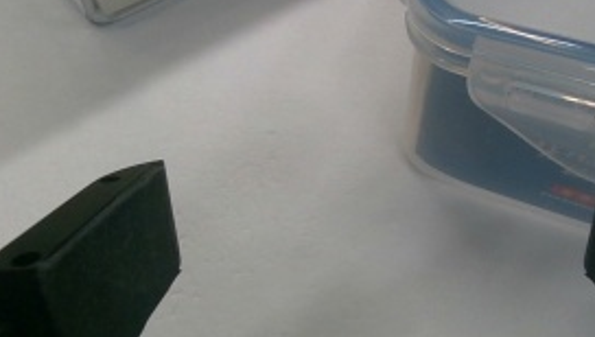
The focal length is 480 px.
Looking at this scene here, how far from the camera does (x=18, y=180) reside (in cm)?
17.5

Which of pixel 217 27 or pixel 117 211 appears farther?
pixel 217 27

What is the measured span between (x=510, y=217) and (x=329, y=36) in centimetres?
10.6

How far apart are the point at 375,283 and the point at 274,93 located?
85 mm

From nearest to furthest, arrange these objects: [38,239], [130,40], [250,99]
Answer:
[38,239] < [250,99] < [130,40]

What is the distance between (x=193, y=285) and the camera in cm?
14.5

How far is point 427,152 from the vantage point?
157mm

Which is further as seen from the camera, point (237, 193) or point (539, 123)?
point (237, 193)

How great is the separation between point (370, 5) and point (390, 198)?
9.9 cm

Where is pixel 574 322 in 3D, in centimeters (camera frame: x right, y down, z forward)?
(8.0, 4.4, 12.6)

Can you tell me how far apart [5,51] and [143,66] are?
0.198ft

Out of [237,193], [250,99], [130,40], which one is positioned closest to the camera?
[237,193]

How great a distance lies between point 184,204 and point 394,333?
8.0 cm

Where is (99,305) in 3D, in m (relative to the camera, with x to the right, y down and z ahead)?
(-0.030, 0.021, 0.076)

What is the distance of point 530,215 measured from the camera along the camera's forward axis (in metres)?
0.147

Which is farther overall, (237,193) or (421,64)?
(237,193)

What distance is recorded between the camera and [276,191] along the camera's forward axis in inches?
6.36

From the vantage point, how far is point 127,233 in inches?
3.34

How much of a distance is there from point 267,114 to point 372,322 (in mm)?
87

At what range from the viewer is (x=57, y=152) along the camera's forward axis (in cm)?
18.0

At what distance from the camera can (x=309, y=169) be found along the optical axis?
165 mm

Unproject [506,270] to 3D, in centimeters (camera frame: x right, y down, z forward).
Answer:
(6.4, 3.1, 13.7)

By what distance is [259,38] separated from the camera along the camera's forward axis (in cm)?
20.5
